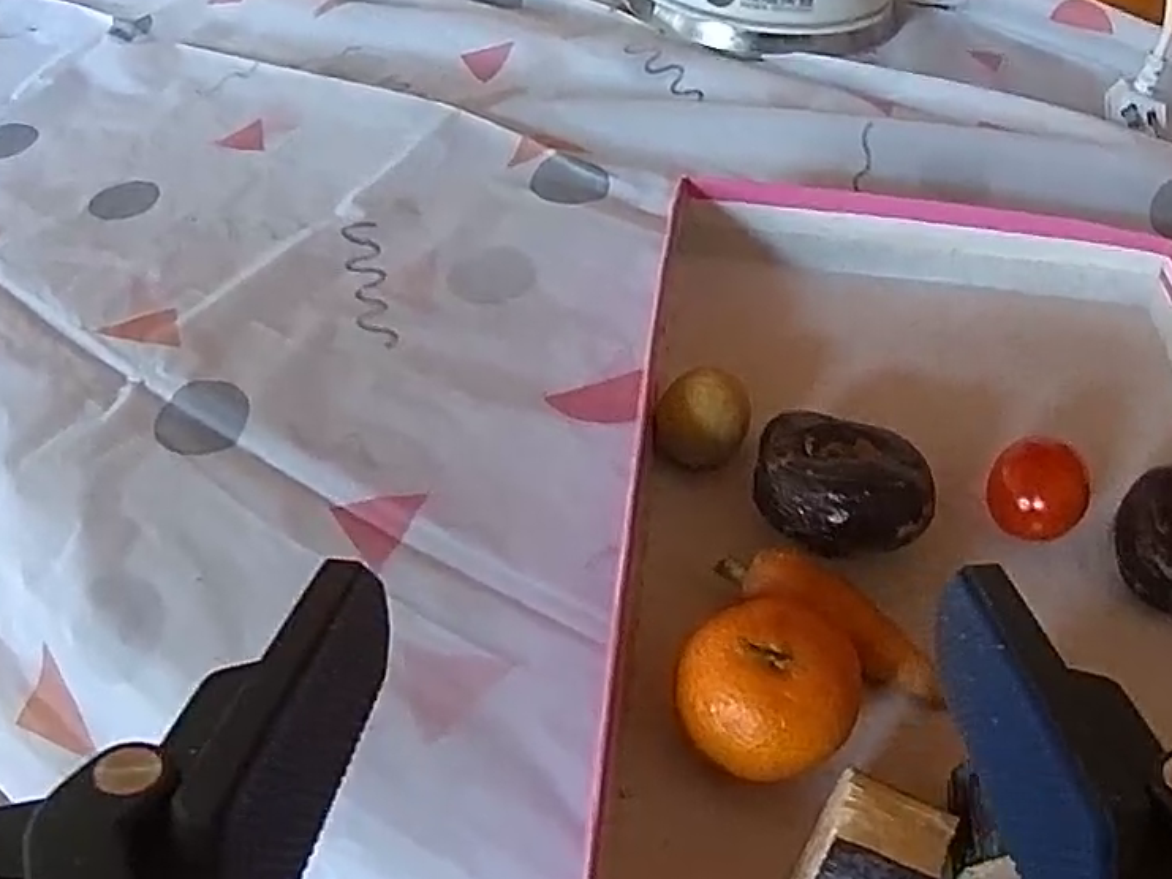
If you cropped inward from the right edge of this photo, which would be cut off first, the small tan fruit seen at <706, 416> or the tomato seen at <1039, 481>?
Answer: the tomato
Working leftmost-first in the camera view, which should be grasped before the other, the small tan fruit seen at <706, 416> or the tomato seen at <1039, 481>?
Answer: the small tan fruit
